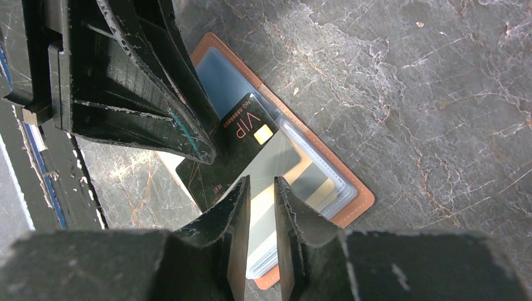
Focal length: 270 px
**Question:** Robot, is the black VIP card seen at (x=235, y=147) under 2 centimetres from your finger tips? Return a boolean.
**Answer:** False

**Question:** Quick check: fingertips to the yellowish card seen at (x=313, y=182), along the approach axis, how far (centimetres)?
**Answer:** 0.8 centimetres

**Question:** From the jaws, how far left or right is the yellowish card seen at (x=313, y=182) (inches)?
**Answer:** 1.2 inches to the right

